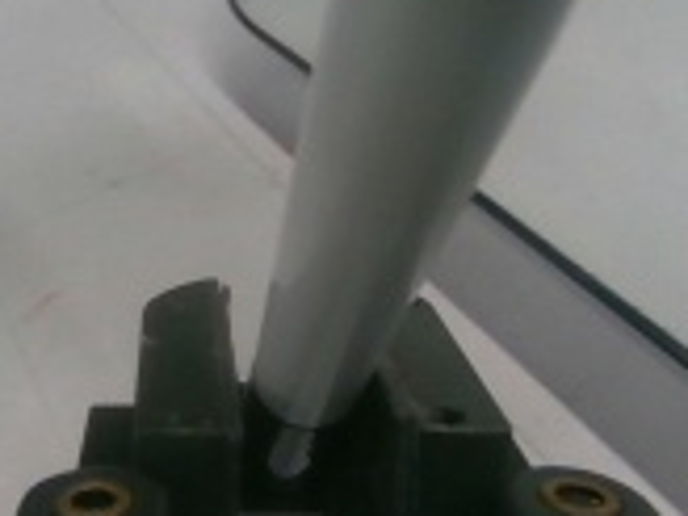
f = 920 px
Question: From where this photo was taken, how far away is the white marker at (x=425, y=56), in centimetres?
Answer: 4.8 cm.

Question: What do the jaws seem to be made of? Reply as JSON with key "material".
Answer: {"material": "plastic"}

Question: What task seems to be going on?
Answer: The gripper seems to be holding or grasping a pale, marker-like cylinder.

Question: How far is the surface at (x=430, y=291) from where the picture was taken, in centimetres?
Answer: 24.6 cm.

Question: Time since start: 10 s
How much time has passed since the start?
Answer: 10 seconds have passed since the start.

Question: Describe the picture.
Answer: A pale grey cylinder with a small tip sits between black gripper jaws above a whitish surface, with a grey, dark-edged object behind it.

